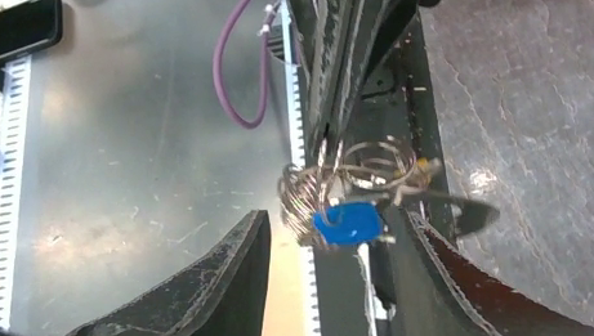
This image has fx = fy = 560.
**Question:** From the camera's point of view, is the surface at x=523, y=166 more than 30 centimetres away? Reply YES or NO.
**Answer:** YES

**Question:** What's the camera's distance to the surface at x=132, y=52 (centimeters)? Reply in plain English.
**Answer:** Approximately 69.0 centimetres.

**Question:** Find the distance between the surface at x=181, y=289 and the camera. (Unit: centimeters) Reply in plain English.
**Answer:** I'd say 9.5 centimetres.

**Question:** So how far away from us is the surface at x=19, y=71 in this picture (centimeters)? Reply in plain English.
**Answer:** The camera is 73.3 centimetres from the surface at x=19, y=71.

